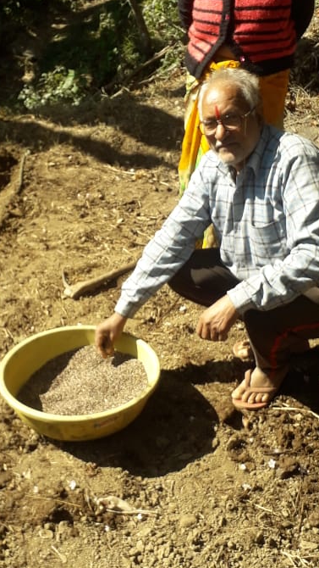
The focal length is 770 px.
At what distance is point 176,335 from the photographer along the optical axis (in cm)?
357

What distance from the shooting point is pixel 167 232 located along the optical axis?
2842 millimetres

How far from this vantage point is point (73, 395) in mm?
3074

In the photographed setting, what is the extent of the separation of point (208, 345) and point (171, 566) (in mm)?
1121

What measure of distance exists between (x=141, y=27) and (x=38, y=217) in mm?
2595

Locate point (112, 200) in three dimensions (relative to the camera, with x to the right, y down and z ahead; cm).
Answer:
(-28, -50, 468)

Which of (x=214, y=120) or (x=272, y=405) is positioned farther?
(x=272, y=405)

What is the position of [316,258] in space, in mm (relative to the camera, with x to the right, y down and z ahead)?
(497, -81, 2478)

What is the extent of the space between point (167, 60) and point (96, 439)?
408 centimetres

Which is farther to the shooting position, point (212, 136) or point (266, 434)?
point (266, 434)

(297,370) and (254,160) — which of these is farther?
(297,370)

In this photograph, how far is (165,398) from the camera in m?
3.21

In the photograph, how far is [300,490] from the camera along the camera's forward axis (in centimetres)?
286

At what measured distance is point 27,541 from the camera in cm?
275

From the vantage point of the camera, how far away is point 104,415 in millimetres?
2772

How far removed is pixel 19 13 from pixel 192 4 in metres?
5.83

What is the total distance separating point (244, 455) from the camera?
2963 millimetres

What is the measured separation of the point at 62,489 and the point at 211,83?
1562 millimetres

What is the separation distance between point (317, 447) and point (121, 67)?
14.7 feet

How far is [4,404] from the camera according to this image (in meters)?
3.26

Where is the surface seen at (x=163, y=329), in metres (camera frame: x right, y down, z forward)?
(0.02, 0.21, 3.63)
